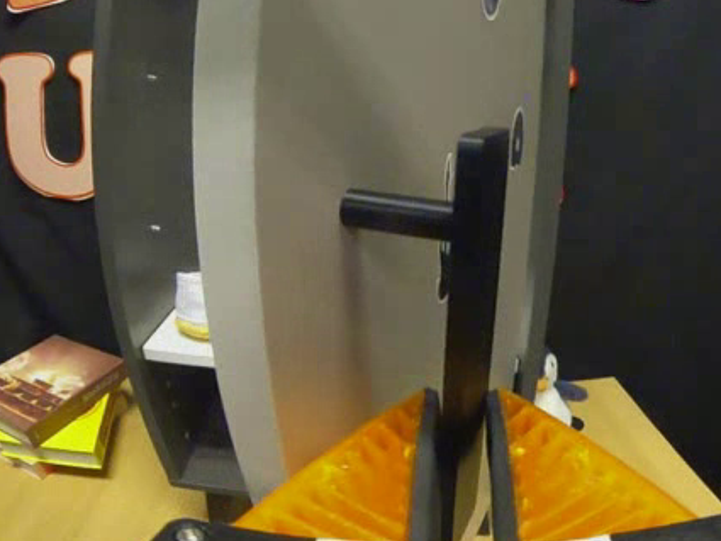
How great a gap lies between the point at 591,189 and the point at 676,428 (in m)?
0.76

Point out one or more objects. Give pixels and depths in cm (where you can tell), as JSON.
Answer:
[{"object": "shoe cabinet", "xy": [151, 94]}, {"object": "small pale jar", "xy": [190, 306], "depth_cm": 55.3}, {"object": "black bar handle", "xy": [475, 282]}, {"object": "wooden table", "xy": [21, 535]}]

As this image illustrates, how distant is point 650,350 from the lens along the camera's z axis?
1.11 m

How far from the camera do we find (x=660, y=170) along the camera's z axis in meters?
0.96

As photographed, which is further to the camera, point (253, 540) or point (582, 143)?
point (582, 143)

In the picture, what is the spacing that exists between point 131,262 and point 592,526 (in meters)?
0.52

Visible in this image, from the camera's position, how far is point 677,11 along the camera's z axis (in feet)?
2.71

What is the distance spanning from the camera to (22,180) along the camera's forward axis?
98.5cm

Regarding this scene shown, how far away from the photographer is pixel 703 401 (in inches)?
45.32

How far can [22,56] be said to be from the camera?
889 mm

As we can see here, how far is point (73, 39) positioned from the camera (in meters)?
0.87

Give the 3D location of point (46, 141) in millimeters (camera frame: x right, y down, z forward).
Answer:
(-634, -248, 951)

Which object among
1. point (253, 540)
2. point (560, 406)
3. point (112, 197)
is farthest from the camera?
point (560, 406)

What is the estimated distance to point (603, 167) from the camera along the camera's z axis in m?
0.97

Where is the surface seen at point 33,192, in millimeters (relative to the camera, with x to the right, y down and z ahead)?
(-680, -140, 993)

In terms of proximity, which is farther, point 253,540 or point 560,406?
point 560,406

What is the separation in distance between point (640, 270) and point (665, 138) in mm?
318

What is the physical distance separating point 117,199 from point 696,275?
3.557ft
